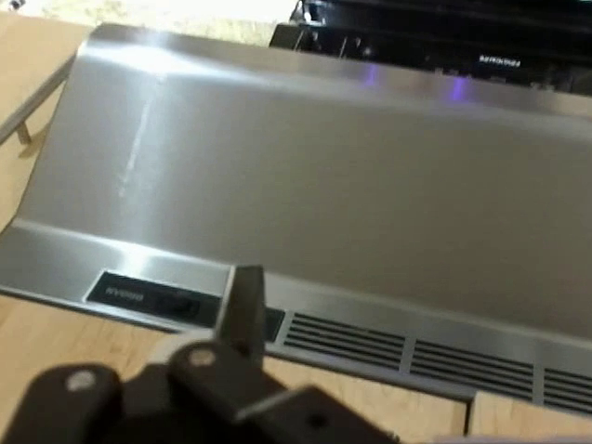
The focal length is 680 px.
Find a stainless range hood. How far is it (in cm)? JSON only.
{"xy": [450, 206], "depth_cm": 47.1}
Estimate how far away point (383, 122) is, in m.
0.460
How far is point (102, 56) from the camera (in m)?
0.487
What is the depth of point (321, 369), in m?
0.472
